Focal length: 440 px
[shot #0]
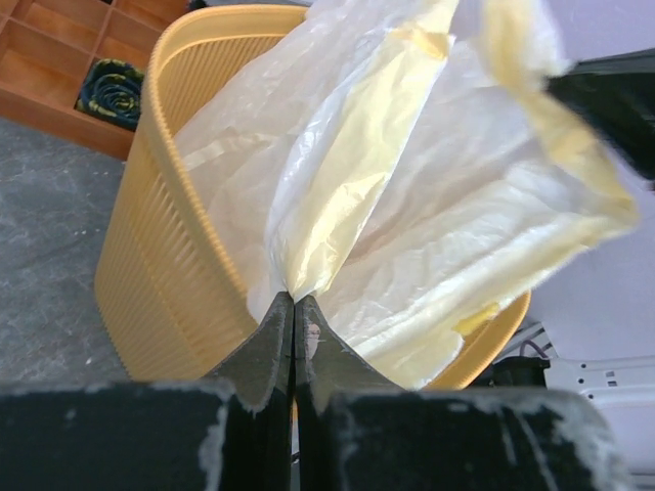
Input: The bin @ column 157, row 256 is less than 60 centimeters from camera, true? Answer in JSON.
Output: {"answer": true}
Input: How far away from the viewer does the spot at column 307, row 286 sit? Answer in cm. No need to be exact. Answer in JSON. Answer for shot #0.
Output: {"answer_cm": 14}
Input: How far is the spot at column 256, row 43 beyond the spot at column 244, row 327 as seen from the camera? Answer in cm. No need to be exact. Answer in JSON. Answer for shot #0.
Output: {"answer_cm": 8}
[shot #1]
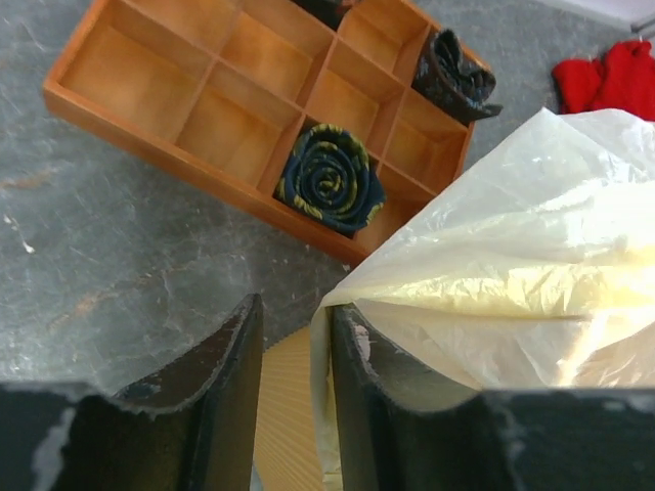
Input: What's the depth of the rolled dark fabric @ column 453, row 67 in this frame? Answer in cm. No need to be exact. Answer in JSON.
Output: {"answer_cm": 45}
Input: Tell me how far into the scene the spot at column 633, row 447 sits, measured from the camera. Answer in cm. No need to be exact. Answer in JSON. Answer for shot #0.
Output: {"answer_cm": 78}
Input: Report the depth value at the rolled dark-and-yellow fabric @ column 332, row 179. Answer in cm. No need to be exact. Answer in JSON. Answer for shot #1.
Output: {"answer_cm": 38}
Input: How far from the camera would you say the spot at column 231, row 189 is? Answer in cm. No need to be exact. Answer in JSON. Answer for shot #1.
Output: {"answer_cm": 34}
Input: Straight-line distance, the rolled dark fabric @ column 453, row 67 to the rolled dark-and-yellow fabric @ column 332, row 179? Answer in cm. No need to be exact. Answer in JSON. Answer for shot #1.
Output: {"answer_cm": 19}
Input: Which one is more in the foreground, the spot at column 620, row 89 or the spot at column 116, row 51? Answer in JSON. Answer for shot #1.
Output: {"answer": "spot at column 116, row 51"}
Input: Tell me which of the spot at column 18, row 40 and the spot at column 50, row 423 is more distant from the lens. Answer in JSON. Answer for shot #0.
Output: {"answer": "spot at column 18, row 40"}
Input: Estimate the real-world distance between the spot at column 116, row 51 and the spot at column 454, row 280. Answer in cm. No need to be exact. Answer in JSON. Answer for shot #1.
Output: {"answer_cm": 33}
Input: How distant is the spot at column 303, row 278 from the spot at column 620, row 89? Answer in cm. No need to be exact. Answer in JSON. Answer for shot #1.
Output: {"answer_cm": 56}
